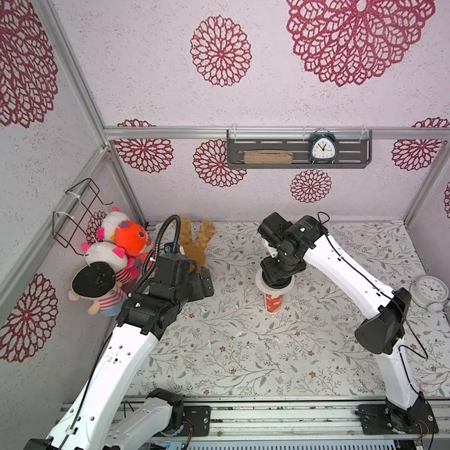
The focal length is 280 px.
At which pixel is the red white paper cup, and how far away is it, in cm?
(273, 304), 89.9 cm
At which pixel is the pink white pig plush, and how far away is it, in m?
(123, 265), 0.887 m
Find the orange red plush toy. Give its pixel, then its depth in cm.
(125, 234), 88.4 cm
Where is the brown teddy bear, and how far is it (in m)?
(195, 245), 1.054 m
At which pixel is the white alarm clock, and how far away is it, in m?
(433, 294), 0.964 m
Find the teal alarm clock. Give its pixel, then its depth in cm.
(323, 148), 91.5 cm
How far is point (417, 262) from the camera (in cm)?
110.9
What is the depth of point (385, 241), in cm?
117.5
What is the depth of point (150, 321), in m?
0.48
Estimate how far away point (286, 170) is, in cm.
109.9
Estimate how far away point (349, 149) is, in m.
0.93
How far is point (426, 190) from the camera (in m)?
1.12
